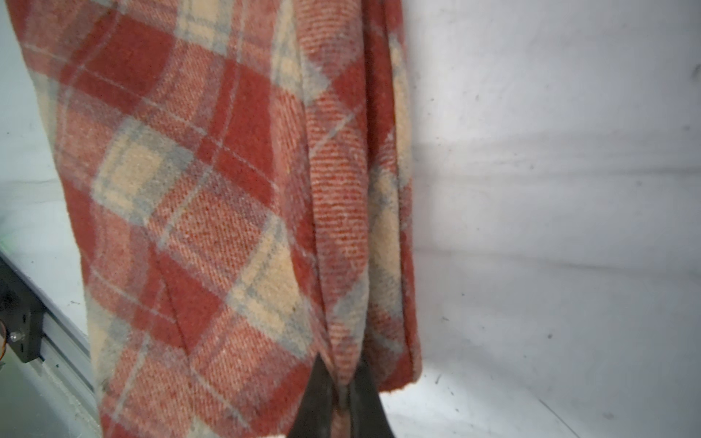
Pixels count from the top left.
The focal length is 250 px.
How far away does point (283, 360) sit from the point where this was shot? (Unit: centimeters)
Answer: About 11.2 cm from the camera.
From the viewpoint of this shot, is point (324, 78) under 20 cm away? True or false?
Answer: true
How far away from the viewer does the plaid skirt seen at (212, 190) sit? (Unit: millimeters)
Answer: Around 115 mm.
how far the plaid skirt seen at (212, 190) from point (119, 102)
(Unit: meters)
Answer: That's roughly 0.080 m.
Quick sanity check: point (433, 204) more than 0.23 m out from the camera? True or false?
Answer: false
